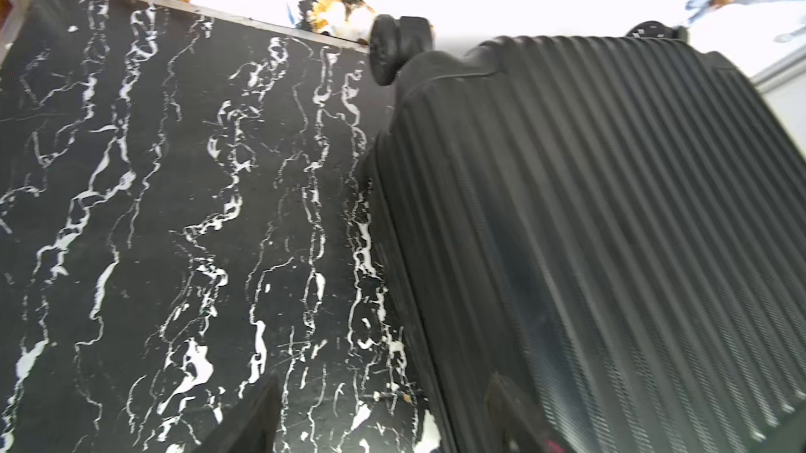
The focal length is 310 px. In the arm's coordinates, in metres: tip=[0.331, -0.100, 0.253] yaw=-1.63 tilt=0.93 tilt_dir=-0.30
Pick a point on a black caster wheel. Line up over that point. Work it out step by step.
Black caster wheel: pixel (400, 38)
Where the gripper would land: (314, 374)
Gap right in the picture ≈ 0.025 m
Gap up in the picture ≈ 0.214 m
Picture right, in the arm's axes = (cos(yaw), sin(yaw)) = (cos(-1.63), sin(-1.63)) = (-0.059, -0.998)
Picture up, in the arm's axes = (-sin(yaw), cos(yaw)) = (0.998, -0.059)
Move = gap right × picture right + gap up × picture up = 0.025 × (-0.059, -0.998) + 0.214 × (0.998, -0.059) = (0.212, -0.038) m
Target = tip + move = (0.331, -0.100) + (0.212, -0.038) = (0.543, -0.138) m
Length of the move = √(0.212² + (-0.038)²) = 0.215 m
Lined up to begin with (within 0.02 m)? 0.215 ≥ 0.02, so no
